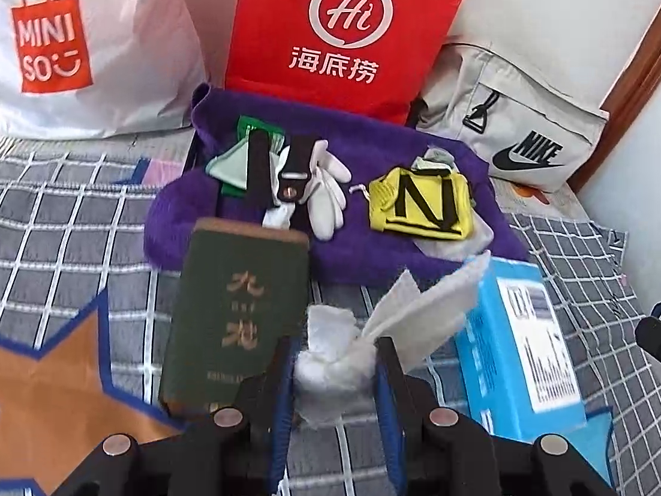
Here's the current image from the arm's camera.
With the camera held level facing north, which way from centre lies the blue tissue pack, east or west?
east
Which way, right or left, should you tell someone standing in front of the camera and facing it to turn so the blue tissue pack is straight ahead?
left
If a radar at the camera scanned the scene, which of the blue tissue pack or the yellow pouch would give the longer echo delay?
the yellow pouch
